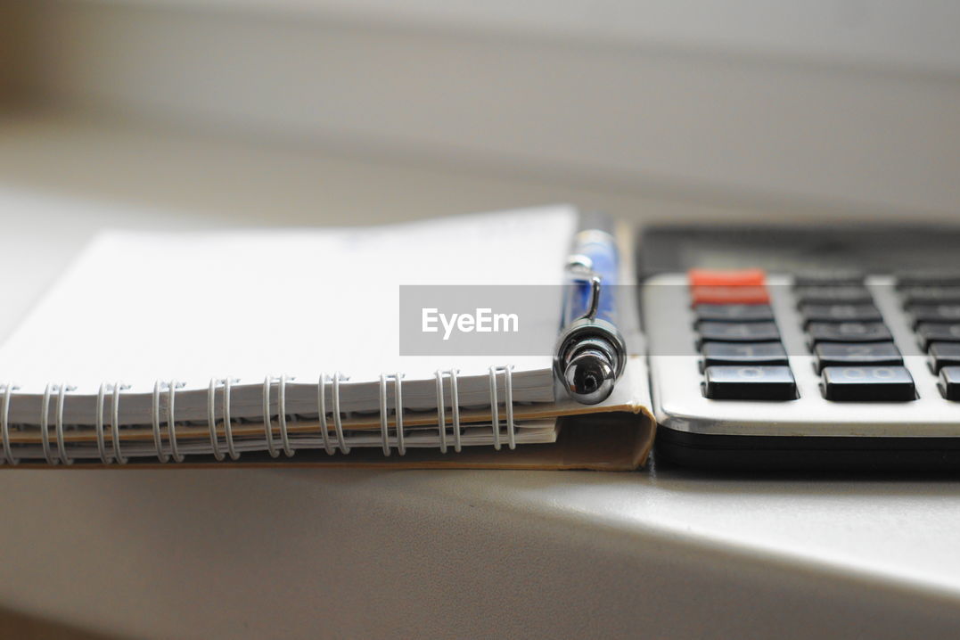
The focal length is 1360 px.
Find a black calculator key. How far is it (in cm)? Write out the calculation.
Position in the image: (750, 383)
Endpoints: (705, 382), (795, 384)
Size in pixels = sqrt((795 - 705)**2 + (384 - 382)**2) = 90 px
Actual size ~ 1.5 cm
Depth = focal length * actual size / size in pixels = 1360 * 1.5 / 90 = 22.7 cm
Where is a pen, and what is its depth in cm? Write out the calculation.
Position in the image: (591, 315)
Endpoints: (589, 402), (594, 215)
Size in pixels = sqrt((594 - 589)**2 + (402 - 215)**2) = 187 px
Actual size ~ 3.1 cm
Depth = focal length * actual size / size in pixels = 1360 * 3.1 / 187 = 22.5 cm
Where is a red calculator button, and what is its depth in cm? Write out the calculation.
Position in the image: (726, 277)
Endpoints: (689, 277), (763, 277)
Size in pixels = 763 - 689 = 74 px
Actual size ~ 1.5 cm
Depth = focal length * actual size / size in pixels = 1360 * 1.5 / 74 = 27.6 cm
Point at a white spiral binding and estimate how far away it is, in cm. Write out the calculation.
Position in the image: (228, 419)
Endpoints: (226, 378), (232, 459)
Size in pixels = sqrt((232 - 226)**2 + (459 - 378)**2) = 81 px
Actual size ~ 1.3 cm
Depth = focal length * actual size / size in pixels = 1360 * 1.3 / 81 = 21.8 cm
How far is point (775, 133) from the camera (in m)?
0.35
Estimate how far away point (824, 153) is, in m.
0.35
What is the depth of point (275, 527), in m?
0.23
